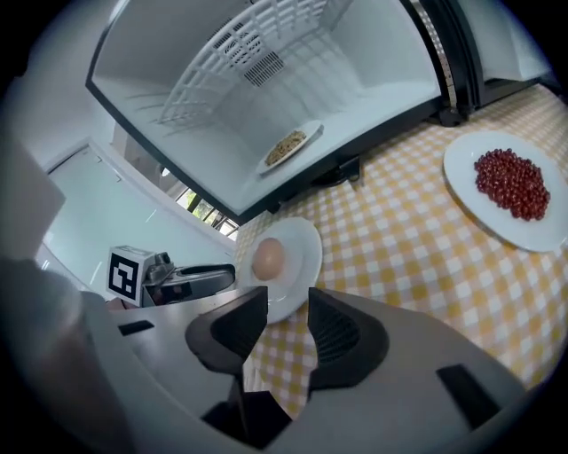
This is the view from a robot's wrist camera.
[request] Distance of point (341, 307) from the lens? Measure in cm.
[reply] 6.3 centimeters
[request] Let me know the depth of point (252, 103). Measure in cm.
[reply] 25.9 centimeters
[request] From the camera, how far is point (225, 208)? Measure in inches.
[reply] 8.9 inches
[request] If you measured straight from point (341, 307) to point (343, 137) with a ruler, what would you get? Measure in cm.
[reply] 18.2 centimeters
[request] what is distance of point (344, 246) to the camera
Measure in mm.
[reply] 131 millimeters
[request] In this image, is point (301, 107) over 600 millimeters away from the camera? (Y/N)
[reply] N
